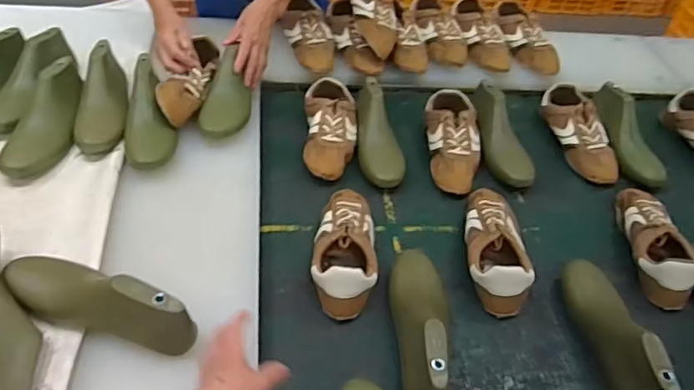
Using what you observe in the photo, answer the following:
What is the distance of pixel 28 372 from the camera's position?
24.46 inches

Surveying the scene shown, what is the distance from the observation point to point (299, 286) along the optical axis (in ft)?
2.735

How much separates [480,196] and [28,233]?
2.466 ft

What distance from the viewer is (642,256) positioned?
0.917 metres

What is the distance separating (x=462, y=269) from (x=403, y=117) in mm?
434

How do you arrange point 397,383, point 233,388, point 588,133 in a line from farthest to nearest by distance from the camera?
point 588,133
point 397,383
point 233,388

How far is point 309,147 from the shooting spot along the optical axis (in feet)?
3.387

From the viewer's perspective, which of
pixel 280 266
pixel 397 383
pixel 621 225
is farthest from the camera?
pixel 621 225

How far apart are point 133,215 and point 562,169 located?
86.2 cm

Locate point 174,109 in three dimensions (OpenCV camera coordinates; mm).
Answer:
(-308, -152, 952)

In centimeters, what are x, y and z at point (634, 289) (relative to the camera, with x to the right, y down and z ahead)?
(49.6, 16.7, 95.6)

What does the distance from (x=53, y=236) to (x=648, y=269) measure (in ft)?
3.096

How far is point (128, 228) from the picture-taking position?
0.814 meters

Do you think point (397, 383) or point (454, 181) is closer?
point (397, 383)

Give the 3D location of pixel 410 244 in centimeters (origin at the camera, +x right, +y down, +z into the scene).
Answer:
(11.0, 8.8, 94.2)

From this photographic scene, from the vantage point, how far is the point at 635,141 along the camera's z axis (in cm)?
117.3

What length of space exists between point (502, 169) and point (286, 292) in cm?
51.2

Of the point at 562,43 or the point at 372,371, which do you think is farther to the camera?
the point at 562,43

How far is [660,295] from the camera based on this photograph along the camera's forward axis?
91.1 cm

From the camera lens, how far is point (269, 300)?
80.7 centimetres

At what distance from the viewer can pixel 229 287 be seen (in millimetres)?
770

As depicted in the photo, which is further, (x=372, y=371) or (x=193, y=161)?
(x=193, y=161)

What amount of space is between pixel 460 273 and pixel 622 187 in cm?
43.5
